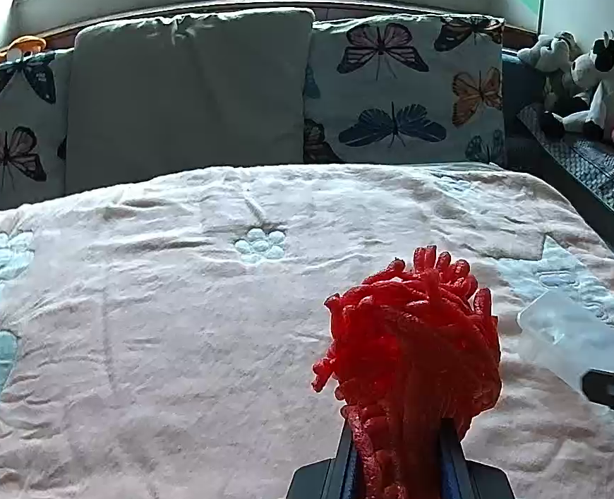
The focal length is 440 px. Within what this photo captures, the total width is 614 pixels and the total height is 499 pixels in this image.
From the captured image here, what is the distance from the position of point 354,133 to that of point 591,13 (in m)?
0.95

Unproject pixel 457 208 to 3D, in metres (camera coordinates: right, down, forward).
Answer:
(0.137, -0.040, 0.382)

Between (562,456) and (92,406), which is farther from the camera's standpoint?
(92,406)

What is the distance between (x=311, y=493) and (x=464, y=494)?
0.03m

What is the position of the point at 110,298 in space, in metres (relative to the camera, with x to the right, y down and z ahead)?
(-0.140, 0.029, 0.284)

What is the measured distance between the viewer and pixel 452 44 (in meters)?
0.99

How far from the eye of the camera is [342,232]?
0.35 meters

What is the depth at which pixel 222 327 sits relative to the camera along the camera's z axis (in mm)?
262

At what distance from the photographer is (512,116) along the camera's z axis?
3.892ft

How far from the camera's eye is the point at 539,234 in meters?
0.36

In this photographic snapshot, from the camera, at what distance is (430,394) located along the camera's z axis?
0.11 meters

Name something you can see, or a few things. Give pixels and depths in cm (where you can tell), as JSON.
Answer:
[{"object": "clear tray", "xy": [579, 340]}, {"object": "pink blanket", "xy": [113, 337], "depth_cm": 25.6}, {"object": "bunched red foam net", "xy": [410, 351]}]

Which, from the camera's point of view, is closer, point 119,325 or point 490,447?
point 490,447

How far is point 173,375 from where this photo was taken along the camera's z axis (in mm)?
232

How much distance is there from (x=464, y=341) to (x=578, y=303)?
0.789 ft

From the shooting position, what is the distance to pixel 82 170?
0.93 meters

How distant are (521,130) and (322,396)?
1.24 metres

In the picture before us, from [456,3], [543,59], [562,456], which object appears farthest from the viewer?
[456,3]
